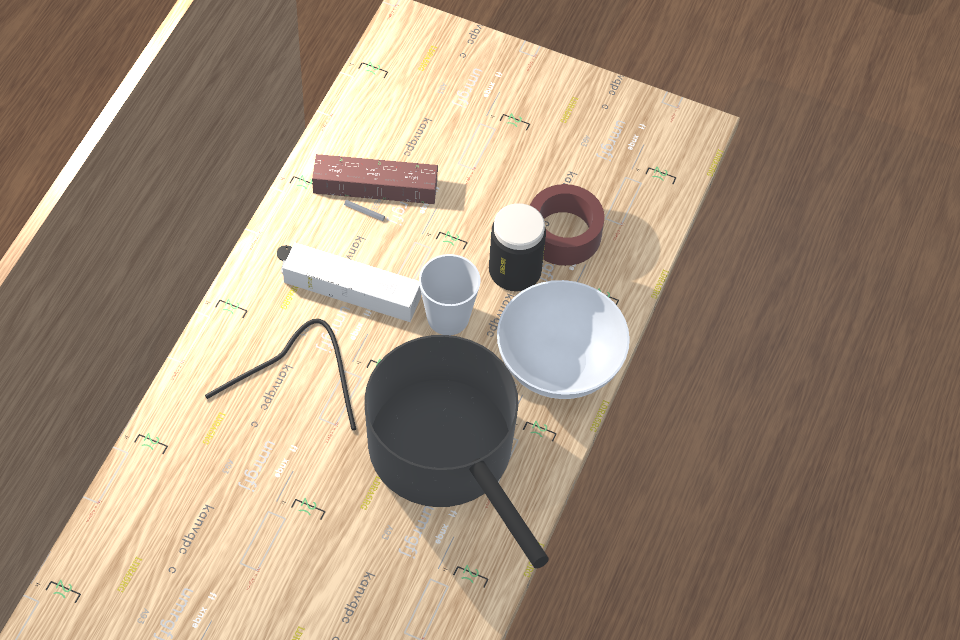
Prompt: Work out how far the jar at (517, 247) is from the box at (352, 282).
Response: Going straight from the jar at (517, 247) to the box at (352, 282) covers 0.24 meters.

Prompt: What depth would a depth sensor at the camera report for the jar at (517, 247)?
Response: From where the picture was taken, the jar at (517, 247) is about 2.61 meters away.

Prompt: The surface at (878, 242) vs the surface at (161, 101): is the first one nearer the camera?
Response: nope

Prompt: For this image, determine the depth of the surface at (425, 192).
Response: The surface at (425, 192) is at a depth of 2.76 meters.

